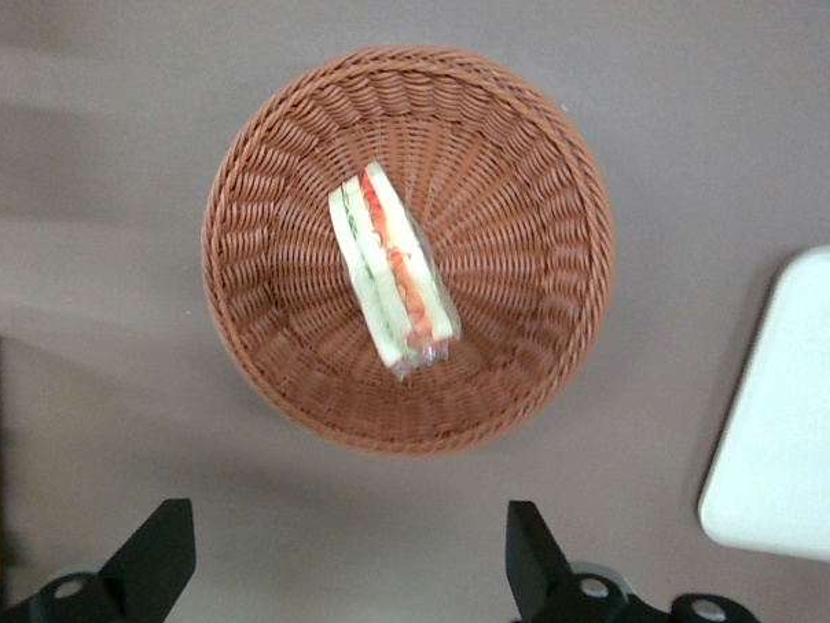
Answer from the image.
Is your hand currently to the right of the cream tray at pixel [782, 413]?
No.

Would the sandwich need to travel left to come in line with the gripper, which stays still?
Yes.

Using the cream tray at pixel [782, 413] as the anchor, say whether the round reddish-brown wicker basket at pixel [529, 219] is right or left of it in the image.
left

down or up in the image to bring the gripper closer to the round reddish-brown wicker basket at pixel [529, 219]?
up

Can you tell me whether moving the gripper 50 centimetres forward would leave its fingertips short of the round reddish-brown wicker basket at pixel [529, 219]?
No.

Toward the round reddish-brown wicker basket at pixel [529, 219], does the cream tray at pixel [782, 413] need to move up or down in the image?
up

